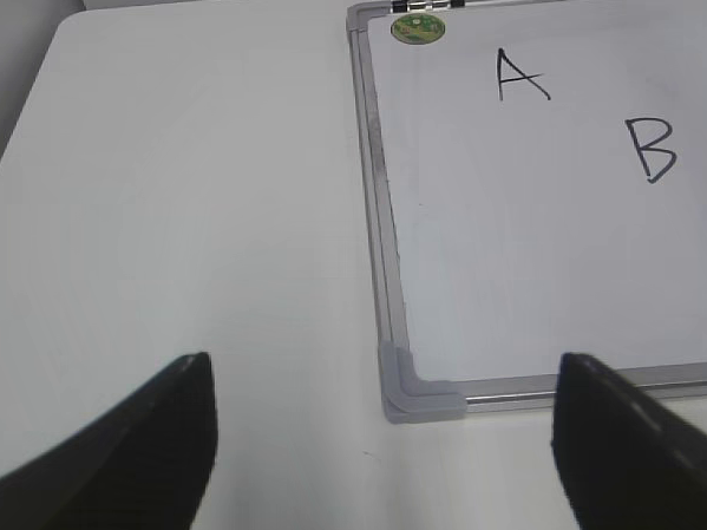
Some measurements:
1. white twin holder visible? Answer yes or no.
no
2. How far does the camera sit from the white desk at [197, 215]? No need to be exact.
0.45 m
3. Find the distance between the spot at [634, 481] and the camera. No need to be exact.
0.09 m
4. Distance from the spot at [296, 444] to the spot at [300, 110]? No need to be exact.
0.30 m
